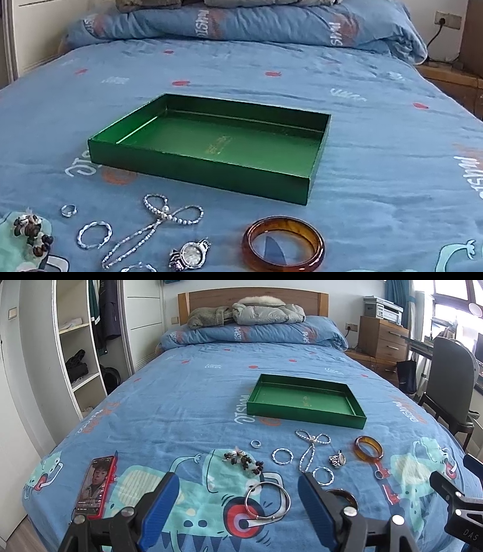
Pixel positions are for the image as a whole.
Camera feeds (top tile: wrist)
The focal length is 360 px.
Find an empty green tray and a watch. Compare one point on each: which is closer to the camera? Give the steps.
Empty green tray: pixel (198, 162), depth ≈ 40.7 cm
Watch: pixel (190, 254), depth ≈ 32.2 cm
Comparison: 32.2 < 40.7
Closer to the camera: watch
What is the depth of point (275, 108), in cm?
58.4
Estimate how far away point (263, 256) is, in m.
0.328
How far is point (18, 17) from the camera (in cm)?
118.2
